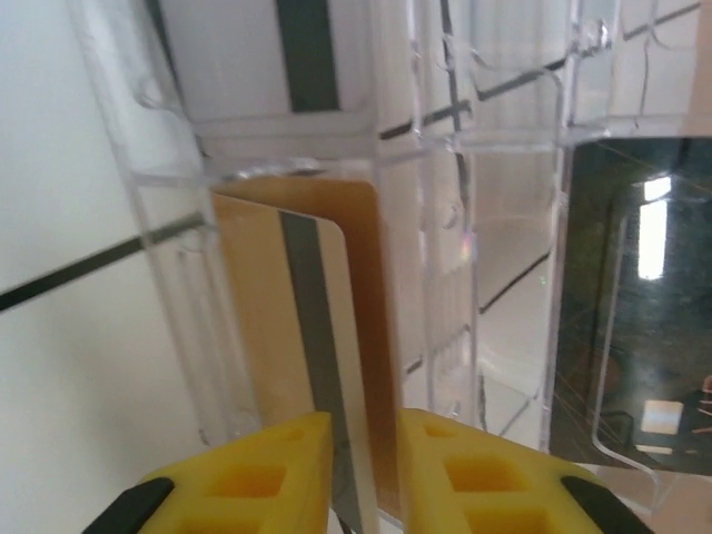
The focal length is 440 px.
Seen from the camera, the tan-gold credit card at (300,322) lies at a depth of 0.101 metres.
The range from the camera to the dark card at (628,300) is 0.102 metres.
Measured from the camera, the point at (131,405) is 0.114 metres away.
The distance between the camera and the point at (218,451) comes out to 0.072 metres.
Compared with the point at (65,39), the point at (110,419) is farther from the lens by 0.024 metres.
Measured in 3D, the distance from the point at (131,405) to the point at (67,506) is 0.028 metres.
